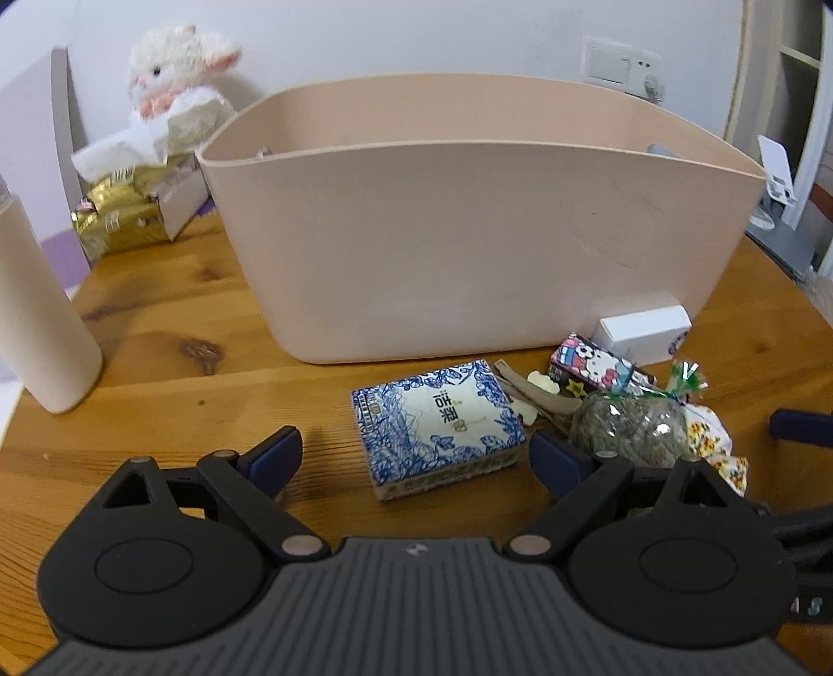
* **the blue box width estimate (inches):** 2.5
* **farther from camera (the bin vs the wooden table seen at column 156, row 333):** wooden table
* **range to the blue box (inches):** 5.9
